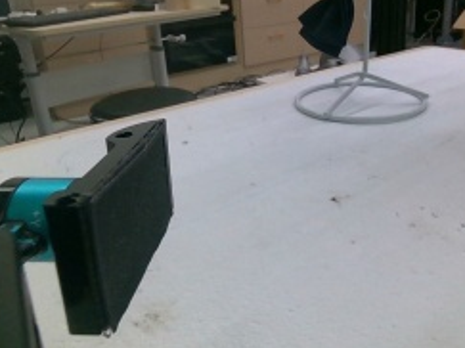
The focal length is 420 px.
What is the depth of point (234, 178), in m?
0.28
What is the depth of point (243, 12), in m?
2.94
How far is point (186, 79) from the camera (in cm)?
283.9
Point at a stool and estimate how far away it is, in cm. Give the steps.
Pixel: (134, 102)
Opposite edges: (91, 112), (182, 90)
Size in pixels = √((182 − 91)² + (112 − 90)²) = 94 px
Real size ≈ 28.2 cm
Distance from the camera = focal length × real size ÷ size in pixels = 420 × 28.2 ÷ 94 = 126.0 cm
